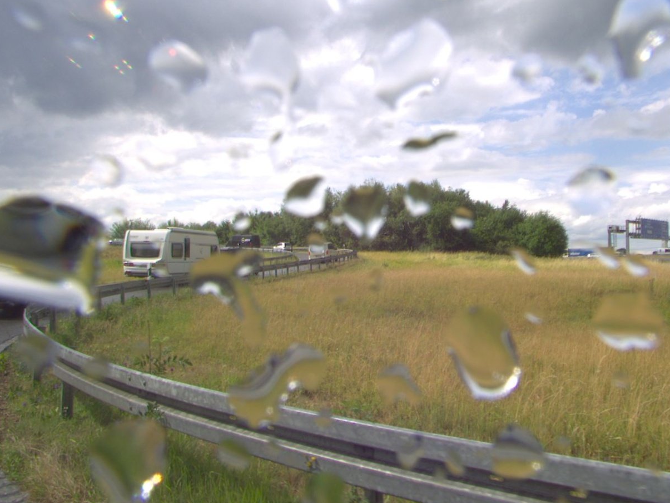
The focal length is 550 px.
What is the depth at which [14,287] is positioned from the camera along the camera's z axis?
46.8ft

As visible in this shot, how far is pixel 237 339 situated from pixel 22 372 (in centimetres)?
383

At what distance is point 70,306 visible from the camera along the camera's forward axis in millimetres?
12226

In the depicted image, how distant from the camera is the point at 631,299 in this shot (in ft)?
72.8

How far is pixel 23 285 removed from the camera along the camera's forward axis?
14.4 m

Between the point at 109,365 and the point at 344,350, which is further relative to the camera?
the point at 344,350

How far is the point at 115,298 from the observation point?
17.1 m

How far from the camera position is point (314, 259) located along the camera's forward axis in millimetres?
39850

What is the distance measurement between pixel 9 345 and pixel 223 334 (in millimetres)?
3717

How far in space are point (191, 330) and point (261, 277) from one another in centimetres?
1898

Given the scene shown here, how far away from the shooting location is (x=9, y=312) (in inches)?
580

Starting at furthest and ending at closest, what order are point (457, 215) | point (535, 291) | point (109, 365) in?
point (457, 215), point (535, 291), point (109, 365)

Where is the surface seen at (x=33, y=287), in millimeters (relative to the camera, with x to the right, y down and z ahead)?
(-8008, 942, 15114)

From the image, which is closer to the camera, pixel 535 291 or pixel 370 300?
pixel 370 300

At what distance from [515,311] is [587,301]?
4.09 m

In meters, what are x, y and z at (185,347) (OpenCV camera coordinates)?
(-2.72, 1.69, 10.18)

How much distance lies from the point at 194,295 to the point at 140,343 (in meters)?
10.2

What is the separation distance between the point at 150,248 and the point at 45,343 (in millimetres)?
21074

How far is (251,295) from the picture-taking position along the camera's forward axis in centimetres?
2050

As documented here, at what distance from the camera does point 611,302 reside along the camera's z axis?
70.5 ft

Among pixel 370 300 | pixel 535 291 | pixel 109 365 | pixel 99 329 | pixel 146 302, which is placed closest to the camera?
pixel 109 365

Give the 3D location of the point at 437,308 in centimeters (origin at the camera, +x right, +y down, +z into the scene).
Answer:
(381, 202, 1985)

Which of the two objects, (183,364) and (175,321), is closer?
(183,364)
